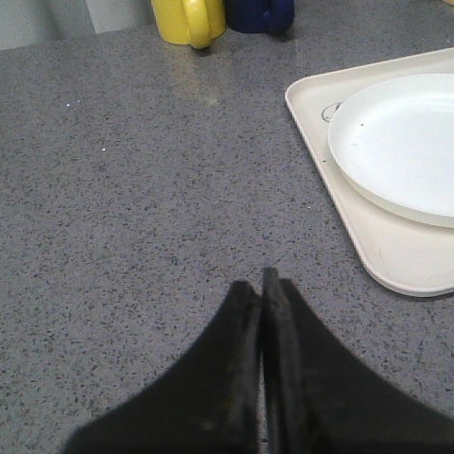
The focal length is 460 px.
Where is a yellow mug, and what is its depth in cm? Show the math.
Position in the image: (193, 23)
Edges: (157, 24), (225, 24)
Apparent span = 225 − 157 = 68 px
True span ≈ 8.4 cm
Depth = focal length × true span ÷ apparent span = 460 × 8.4 ÷ 68 = 56.8 cm
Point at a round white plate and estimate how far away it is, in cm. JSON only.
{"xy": [446, 150], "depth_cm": 36.9}
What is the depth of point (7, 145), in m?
0.45
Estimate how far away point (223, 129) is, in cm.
43.0
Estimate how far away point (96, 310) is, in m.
0.29
